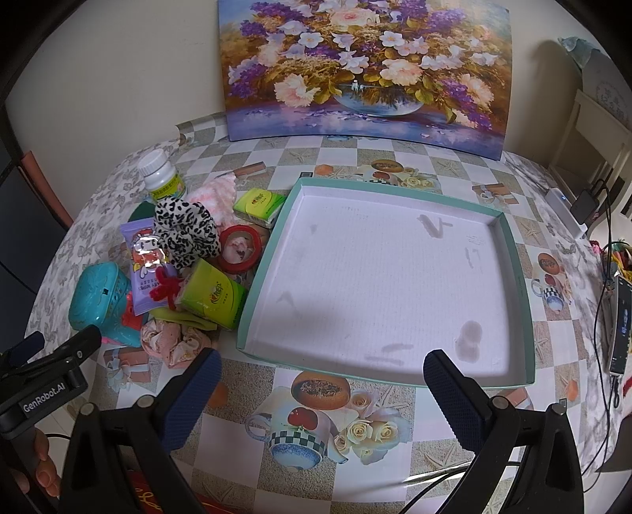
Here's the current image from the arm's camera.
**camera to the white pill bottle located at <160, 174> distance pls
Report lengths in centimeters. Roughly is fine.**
approx. 29 cm

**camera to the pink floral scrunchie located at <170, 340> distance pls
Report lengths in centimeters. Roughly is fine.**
approx. 21 cm

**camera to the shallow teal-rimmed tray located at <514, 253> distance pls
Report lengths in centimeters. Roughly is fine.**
approx. 23 cm

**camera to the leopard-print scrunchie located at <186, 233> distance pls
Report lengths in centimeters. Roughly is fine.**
approx. 19 cm

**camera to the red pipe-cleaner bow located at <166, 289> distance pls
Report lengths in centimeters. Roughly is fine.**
approx. 21 cm

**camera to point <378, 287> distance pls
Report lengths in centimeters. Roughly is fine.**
approx. 25 cm

